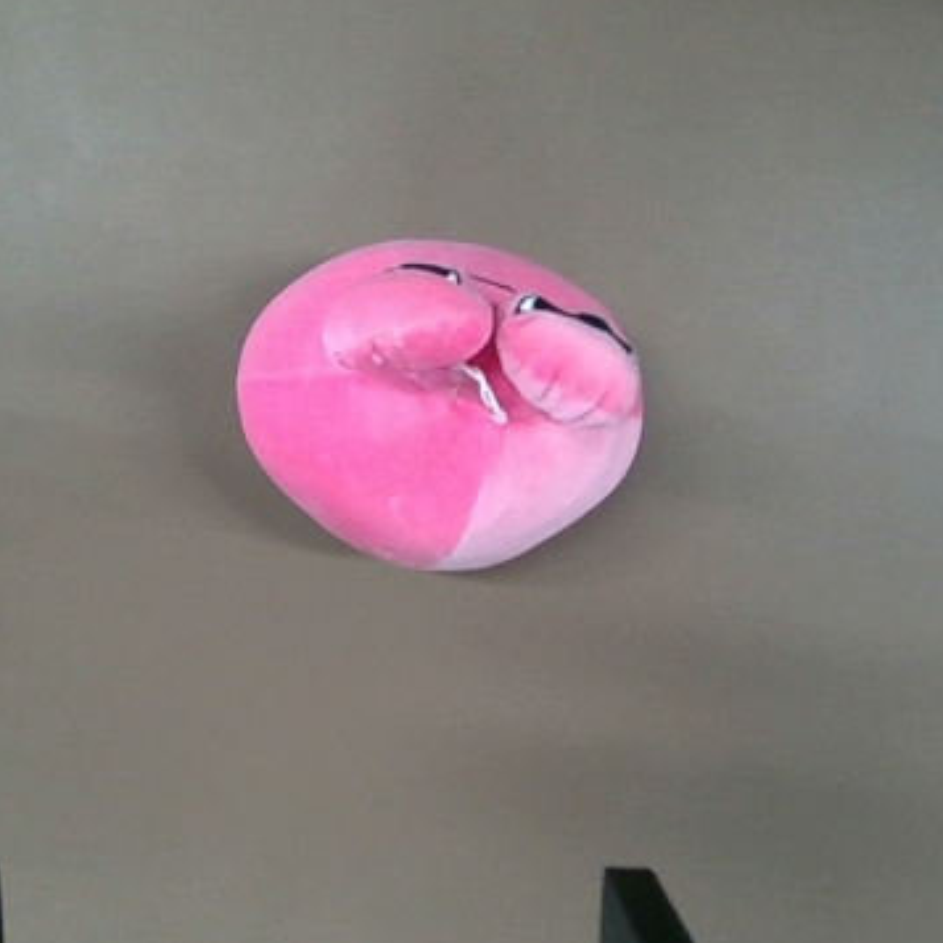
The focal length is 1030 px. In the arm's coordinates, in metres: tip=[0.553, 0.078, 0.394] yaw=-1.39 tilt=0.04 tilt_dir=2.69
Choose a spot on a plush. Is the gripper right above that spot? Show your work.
Plush: pixel (439, 397)
Spot straight below the gripper: (368, 526)
Offset right in the picture ≈ 0.031 m
Offset up in the picture ≈ 0.073 m
Picture right, in the arm's axes = (cos(yaw), sin(yaw)) = (cos(-1.39), sin(-1.39)) = (0.180, -0.984)
Picture up, in the arm's axes = (-sin(yaw), cos(yaw)) = (0.984, 0.180)
Move = offset right · picture right + offset up · picture up = 0.031 · (0.180, -0.984) + 0.073 · (0.984, 0.180) = (0.077, -0.017) m
Target = tip + move = (0.553, 0.078) + (0.077, -0.017) = (0.630, 0.061) m
Distance to move = √(0.077² + (-0.017)²) = 0.079 m
Lined up (within 0.02 m)? 0.079 ≥ 0.02, so no
